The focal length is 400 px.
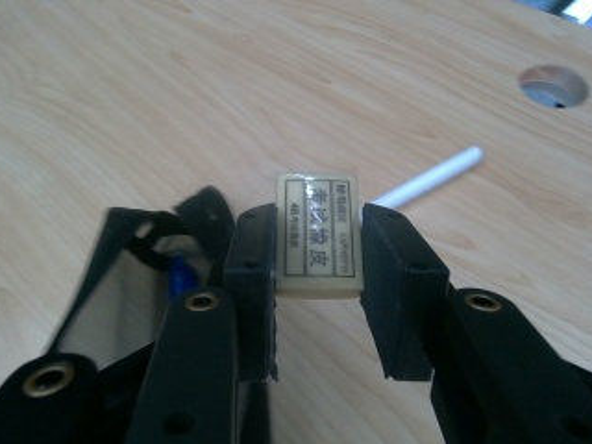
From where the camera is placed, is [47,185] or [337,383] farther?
[47,185]

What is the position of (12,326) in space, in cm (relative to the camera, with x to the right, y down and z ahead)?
(-17.7, 6.5, 24.1)

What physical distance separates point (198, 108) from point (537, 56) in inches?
11.18

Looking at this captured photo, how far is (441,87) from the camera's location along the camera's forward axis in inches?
12.88

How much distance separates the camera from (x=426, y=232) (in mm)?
261

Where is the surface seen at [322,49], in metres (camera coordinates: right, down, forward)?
(0.024, -0.155, 0.360)

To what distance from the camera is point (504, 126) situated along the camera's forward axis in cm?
30.3

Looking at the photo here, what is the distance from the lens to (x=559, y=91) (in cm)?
32.2

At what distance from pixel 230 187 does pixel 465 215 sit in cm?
16.0

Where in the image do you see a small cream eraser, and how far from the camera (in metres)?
(317,234), 0.091 metres

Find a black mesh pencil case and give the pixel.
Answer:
[117,302]

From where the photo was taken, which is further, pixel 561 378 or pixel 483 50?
pixel 483 50

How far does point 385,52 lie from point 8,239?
1.093 ft

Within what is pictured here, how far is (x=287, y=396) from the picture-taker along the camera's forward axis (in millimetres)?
215

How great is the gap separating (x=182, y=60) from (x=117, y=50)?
69 millimetres

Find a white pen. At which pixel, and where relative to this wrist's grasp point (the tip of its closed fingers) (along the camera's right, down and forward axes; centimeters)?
[437,176], offset (9.0, -3.7, 15.8)

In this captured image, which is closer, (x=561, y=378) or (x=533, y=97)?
(x=561, y=378)

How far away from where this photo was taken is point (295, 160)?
29.7cm

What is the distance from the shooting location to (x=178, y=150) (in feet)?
1.008

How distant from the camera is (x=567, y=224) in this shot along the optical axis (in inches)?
10.20
